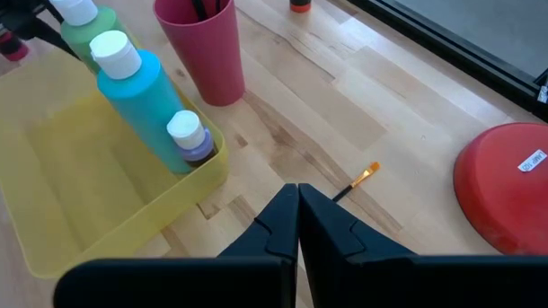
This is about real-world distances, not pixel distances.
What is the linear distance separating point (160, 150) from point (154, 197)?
7.0 cm

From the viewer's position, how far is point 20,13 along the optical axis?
28.9 centimetres

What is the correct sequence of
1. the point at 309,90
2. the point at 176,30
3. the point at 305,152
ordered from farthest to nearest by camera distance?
the point at 309,90 > the point at 305,152 > the point at 176,30

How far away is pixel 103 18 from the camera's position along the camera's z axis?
0.25 meters

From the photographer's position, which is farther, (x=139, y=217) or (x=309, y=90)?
(x=309, y=90)

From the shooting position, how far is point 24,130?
365 millimetres

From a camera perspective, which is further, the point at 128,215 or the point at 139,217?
the point at 128,215

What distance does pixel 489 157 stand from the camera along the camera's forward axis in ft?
0.93

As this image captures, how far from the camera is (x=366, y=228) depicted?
0.238 feet

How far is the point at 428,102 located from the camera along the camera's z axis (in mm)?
350

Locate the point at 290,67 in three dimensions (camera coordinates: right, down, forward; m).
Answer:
(0.022, -0.116, 0.392)

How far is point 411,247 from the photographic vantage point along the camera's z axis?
0.28 meters

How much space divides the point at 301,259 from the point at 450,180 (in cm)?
17.5

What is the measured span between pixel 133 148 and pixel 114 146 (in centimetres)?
2.5

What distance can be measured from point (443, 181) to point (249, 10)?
0.37 meters

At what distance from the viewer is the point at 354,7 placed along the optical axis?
439 millimetres

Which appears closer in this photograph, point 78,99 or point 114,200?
point 114,200

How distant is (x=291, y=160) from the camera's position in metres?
0.33

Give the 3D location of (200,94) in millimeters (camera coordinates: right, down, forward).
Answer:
(-91, -74, 365)

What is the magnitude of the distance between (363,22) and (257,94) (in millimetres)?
197

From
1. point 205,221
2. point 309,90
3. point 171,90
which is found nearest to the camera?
point 171,90

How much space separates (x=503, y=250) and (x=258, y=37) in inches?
15.00

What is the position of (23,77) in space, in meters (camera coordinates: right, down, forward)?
(-0.301, -0.092, 0.347)
